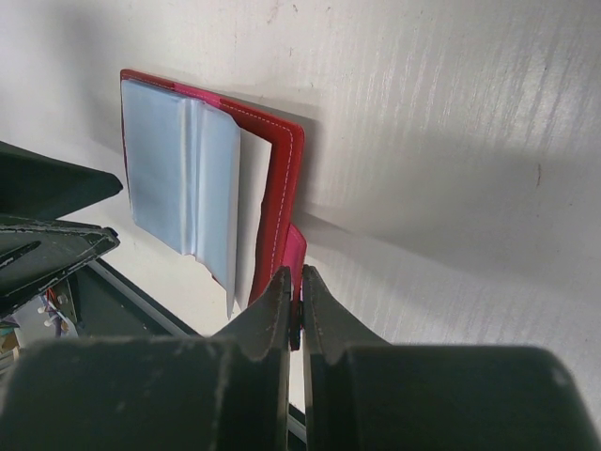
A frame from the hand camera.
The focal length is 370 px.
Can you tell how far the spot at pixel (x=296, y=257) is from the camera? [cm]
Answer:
16.5
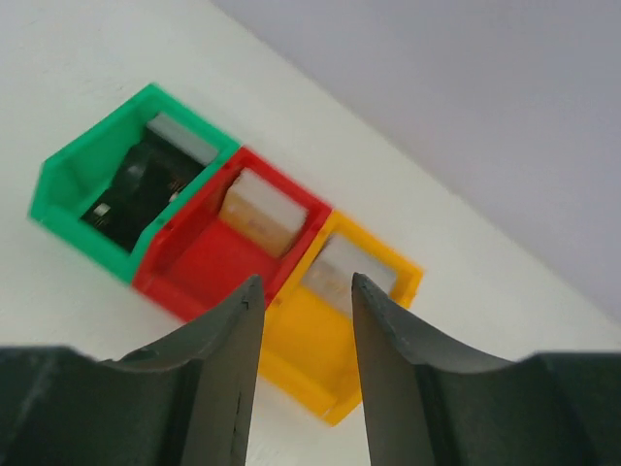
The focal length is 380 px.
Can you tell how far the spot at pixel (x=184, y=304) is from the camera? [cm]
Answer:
36.1
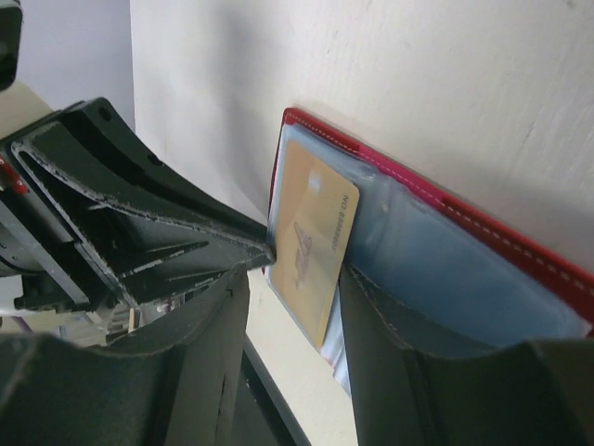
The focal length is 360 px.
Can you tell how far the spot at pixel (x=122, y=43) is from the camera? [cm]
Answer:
58.6
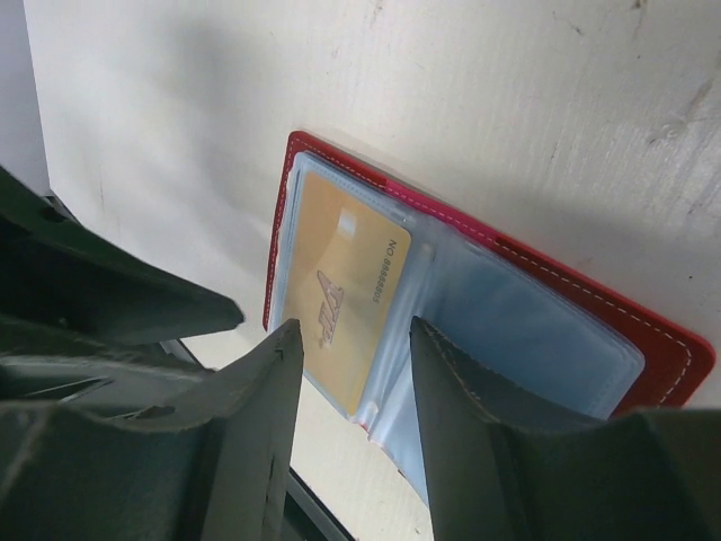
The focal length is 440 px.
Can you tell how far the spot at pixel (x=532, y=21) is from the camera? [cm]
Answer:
11.0
